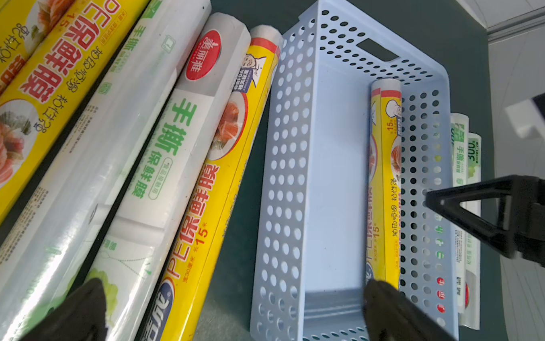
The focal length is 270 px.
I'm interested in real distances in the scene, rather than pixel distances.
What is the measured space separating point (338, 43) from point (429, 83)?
0.168m

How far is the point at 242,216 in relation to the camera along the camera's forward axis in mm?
292

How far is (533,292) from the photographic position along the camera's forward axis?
0.664 metres

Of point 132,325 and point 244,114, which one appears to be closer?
point 132,325

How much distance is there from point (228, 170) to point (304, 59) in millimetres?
130

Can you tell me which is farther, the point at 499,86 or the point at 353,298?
the point at 499,86

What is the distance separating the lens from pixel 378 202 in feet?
1.266

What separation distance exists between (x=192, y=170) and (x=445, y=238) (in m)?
0.335

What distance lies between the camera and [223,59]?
22.7cm

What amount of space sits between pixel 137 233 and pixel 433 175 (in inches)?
14.89

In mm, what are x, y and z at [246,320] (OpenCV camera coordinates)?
(-29, 142, 291)

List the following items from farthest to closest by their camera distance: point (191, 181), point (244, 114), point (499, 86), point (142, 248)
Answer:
point (499, 86), point (244, 114), point (191, 181), point (142, 248)

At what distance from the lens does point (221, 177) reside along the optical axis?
235 millimetres

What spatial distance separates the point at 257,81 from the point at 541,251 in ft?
0.865

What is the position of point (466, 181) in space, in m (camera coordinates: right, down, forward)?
(0.325, 0.013, 0.511)

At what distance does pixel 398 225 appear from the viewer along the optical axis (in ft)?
1.248

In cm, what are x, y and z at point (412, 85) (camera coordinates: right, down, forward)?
(20.5, -12.2, 42.5)

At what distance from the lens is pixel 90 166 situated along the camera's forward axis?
0.167 m

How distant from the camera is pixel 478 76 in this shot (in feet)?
2.285

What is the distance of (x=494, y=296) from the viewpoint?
65.8 cm

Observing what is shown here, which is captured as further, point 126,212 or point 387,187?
point 387,187

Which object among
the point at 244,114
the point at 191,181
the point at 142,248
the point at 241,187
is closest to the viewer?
the point at 142,248

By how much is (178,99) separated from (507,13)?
2.870 ft
